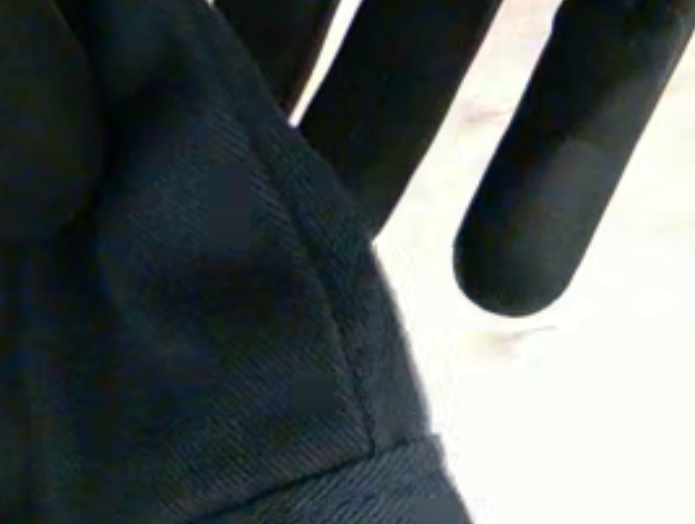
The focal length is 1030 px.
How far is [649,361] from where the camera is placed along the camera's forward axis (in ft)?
2.007

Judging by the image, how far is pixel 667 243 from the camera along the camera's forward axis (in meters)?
0.603

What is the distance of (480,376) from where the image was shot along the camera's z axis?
654 mm

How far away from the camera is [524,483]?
64.7 centimetres

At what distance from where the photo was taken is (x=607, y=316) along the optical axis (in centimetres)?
62.0

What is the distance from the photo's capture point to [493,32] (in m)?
0.634
